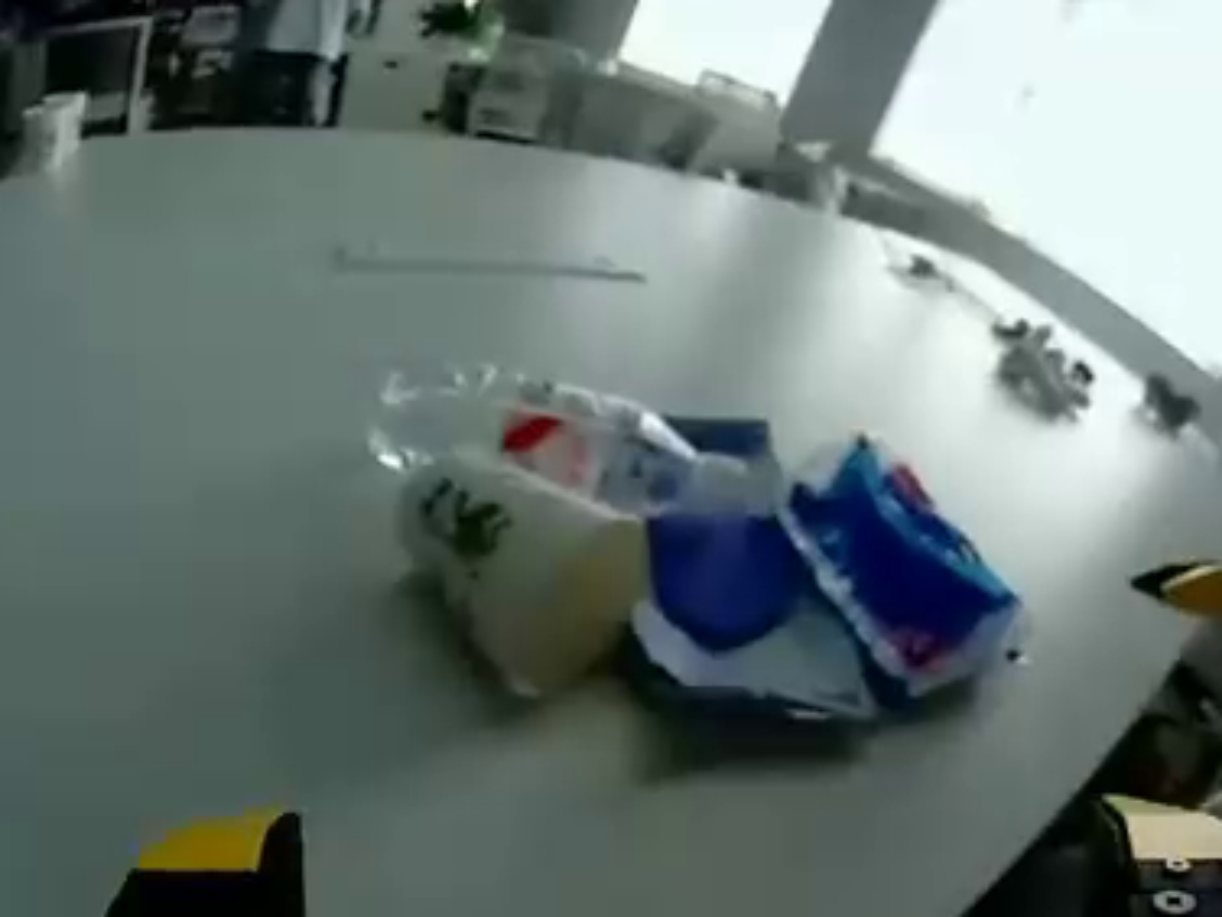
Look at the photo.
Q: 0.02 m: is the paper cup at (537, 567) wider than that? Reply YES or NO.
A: YES
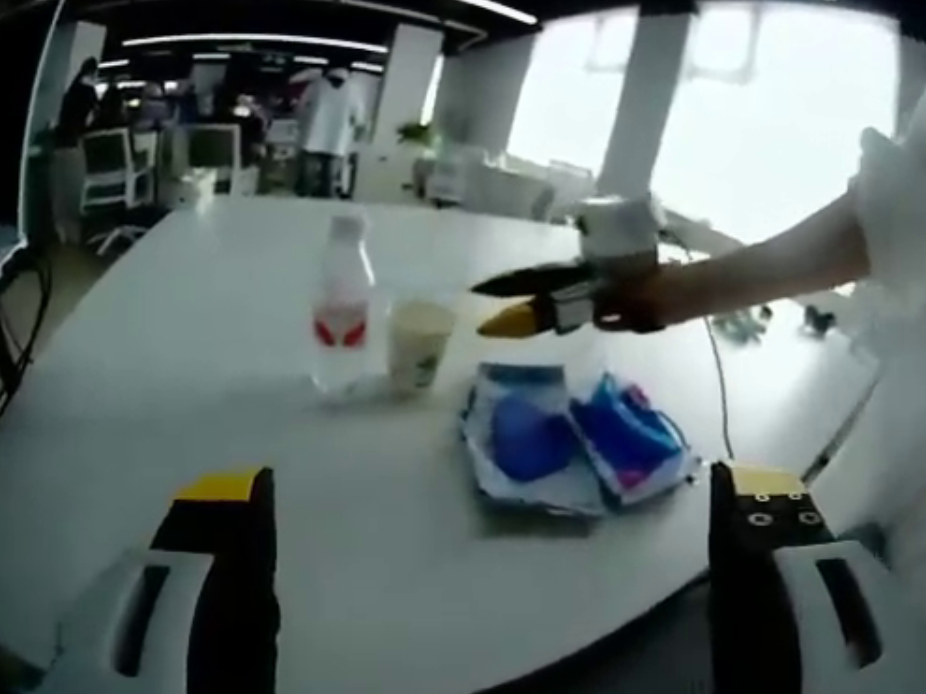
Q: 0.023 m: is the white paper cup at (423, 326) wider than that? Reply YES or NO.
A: YES
